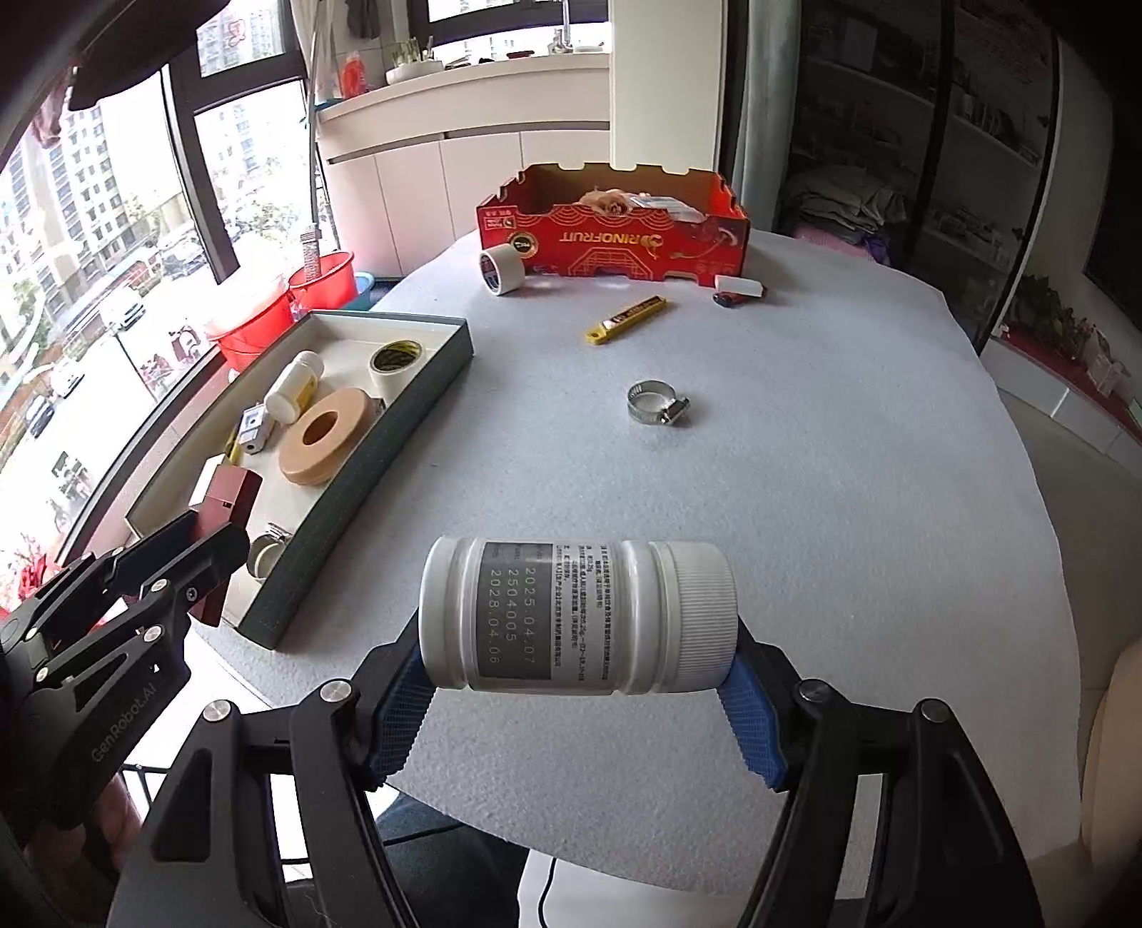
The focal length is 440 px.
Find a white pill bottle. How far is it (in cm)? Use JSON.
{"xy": [513, 617], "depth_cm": 8.7}
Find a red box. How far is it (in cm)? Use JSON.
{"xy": [557, 233], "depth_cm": 41.2}
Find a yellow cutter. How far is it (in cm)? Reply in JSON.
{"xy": [648, 308], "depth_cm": 39.2}
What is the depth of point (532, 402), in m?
0.32
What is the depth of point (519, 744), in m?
0.18
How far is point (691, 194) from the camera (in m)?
0.54
